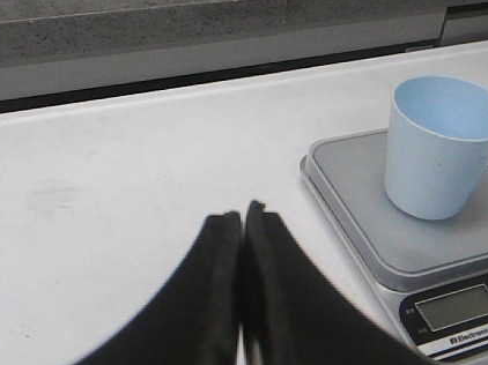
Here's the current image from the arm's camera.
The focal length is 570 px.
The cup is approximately 68 mm in width.
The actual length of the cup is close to 101 mm.
